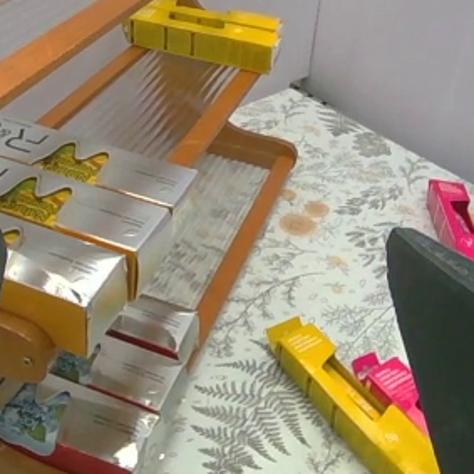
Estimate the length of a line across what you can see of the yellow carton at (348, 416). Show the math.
Real size ~ 4.1 cm
Edge pixels: (335, 429), (373, 395)
Size in pixels = sqrt((373 - 335)**2 + (429 - 395)**2) = 51 px
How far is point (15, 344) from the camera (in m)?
0.356
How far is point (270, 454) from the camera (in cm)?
49.0
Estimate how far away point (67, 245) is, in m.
0.372
